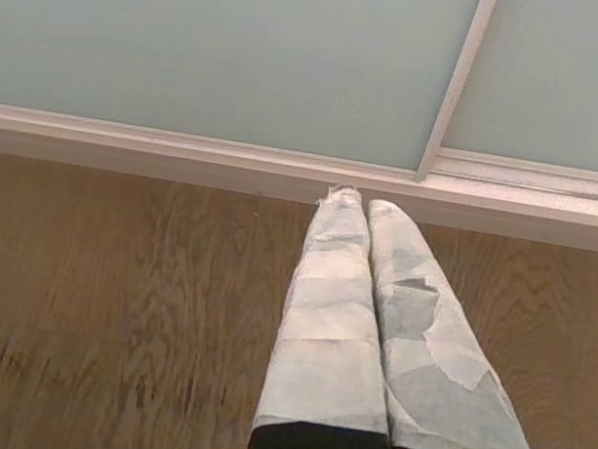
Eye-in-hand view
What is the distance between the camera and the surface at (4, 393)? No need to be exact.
~67 cm

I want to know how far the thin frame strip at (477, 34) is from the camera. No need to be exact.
~53 cm

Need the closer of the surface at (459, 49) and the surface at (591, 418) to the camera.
the surface at (459, 49)

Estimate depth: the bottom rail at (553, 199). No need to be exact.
~72 cm

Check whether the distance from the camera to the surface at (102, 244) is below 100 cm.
yes

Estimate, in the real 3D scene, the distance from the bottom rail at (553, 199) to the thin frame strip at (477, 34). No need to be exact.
~27 cm

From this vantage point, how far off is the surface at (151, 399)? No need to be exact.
~67 cm

